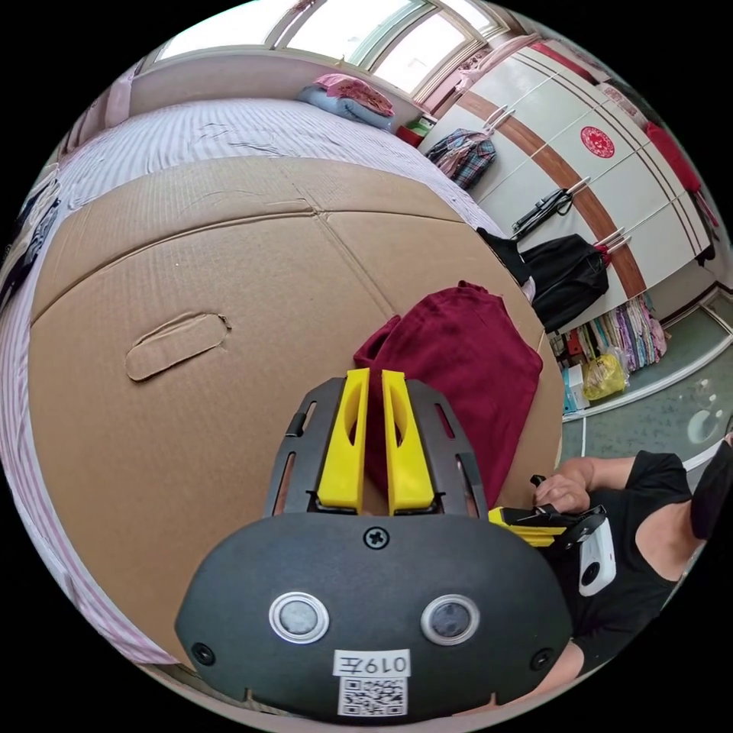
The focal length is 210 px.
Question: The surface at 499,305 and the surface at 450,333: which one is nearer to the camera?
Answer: the surface at 450,333

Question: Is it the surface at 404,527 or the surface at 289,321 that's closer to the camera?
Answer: the surface at 404,527

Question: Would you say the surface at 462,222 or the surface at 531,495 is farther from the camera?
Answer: the surface at 462,222

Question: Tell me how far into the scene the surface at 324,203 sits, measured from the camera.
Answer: 50.7 centimeters

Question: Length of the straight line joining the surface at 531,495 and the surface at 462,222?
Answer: 139.5 centimeters

